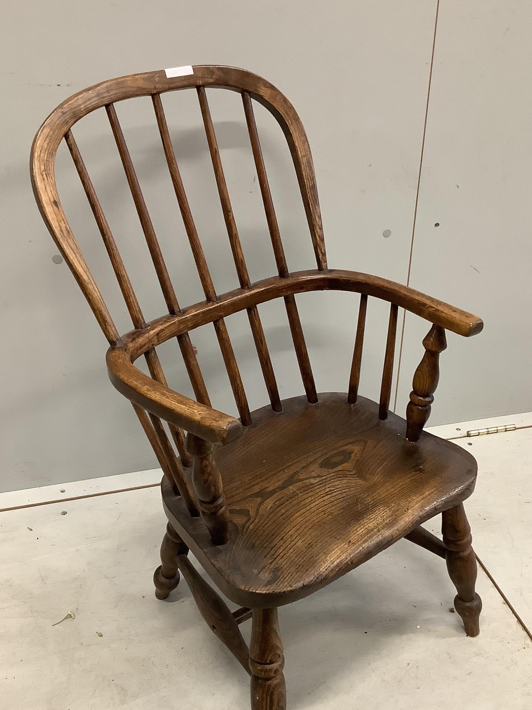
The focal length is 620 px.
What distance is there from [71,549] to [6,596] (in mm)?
166

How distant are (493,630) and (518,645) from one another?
0.05m

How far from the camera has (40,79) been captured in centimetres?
121

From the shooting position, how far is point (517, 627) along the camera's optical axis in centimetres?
123

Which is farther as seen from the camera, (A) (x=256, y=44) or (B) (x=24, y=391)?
(B) (x=24, y=391)

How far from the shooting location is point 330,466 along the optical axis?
1.09 meters

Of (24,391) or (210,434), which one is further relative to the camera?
(24,391)

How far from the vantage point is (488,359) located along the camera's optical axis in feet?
5.75

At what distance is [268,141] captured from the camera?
1.34 m

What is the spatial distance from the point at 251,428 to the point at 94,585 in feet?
1.72

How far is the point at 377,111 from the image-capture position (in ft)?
4.49

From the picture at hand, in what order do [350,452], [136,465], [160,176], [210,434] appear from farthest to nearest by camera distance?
[136,465] → [160,176] → [350,452] → [210,434]

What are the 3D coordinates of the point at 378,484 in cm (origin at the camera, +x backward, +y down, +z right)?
(-103, 21, 19)

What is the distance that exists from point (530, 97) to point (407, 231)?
404 mm

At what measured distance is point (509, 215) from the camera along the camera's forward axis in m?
1.56

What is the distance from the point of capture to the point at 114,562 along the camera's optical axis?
1424 millimetres

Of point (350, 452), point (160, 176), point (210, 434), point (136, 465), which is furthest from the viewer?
point (136, 465)

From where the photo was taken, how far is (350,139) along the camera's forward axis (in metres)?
1.38

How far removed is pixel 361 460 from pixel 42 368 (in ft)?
2.63

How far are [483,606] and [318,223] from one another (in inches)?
33.6

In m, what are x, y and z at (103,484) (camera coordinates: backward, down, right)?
(-1.64, 0.34, -0.43)

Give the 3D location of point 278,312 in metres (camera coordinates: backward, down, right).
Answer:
(-1.51, -0.10, 0.03)

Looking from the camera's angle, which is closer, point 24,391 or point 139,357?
point 139,357
